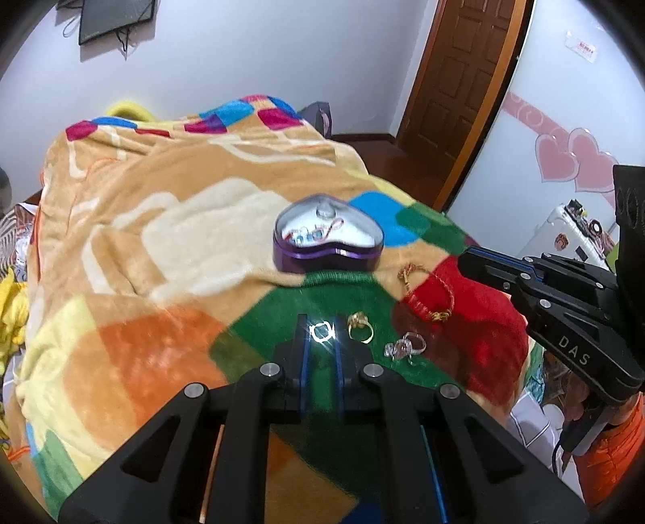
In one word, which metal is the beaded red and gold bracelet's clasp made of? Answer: Unknown
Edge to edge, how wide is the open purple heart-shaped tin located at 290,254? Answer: 4.0 inches
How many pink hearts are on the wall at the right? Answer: Two hearts
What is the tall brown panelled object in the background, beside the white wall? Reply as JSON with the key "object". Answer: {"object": "door"}
